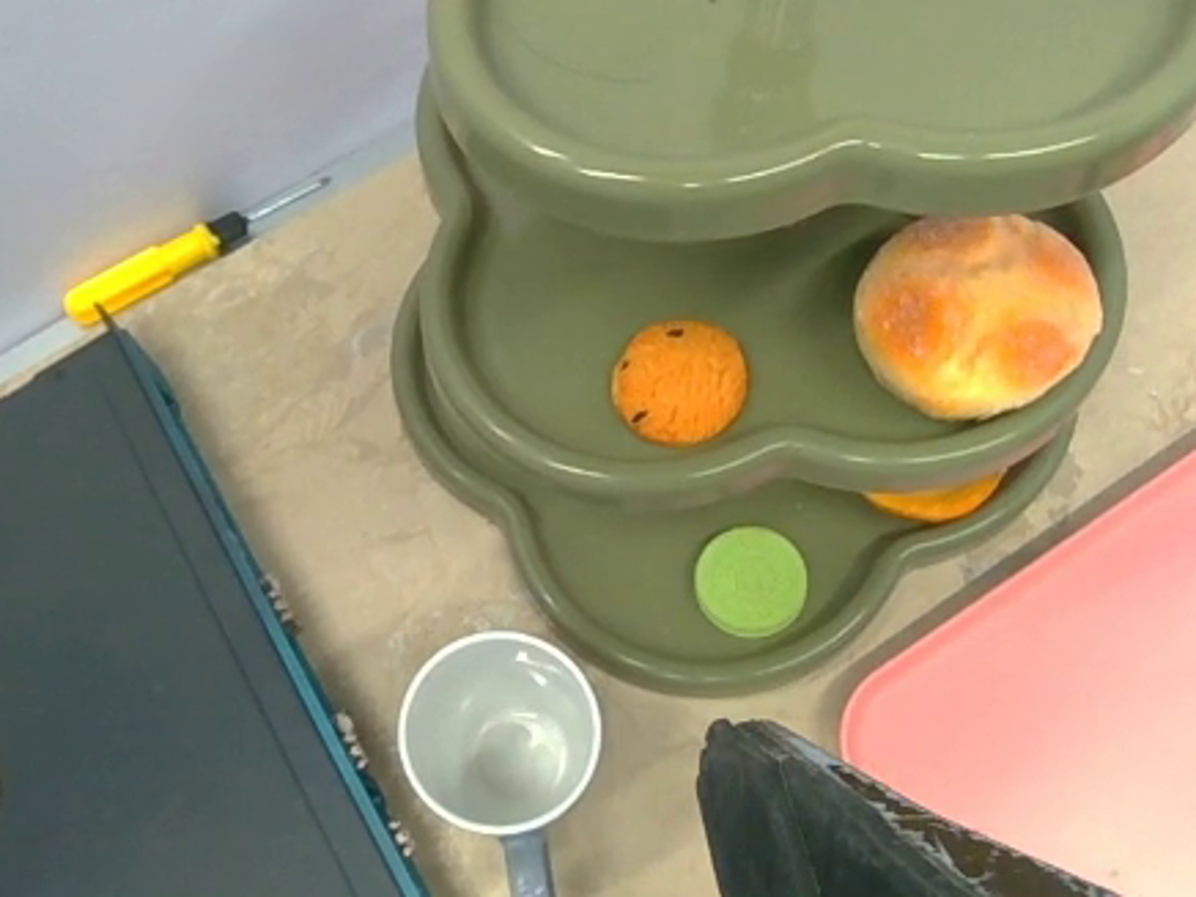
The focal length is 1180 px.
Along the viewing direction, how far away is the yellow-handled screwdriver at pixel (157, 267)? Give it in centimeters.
about 58.5 centimeters

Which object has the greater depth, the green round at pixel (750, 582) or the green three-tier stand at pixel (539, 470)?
the green round

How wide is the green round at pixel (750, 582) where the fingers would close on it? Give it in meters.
about 0.045 meters

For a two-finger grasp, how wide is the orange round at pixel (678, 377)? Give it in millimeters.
about 42 millimeters

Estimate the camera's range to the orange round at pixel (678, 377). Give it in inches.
about 14.3 inches

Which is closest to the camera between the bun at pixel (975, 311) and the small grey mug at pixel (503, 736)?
the bun

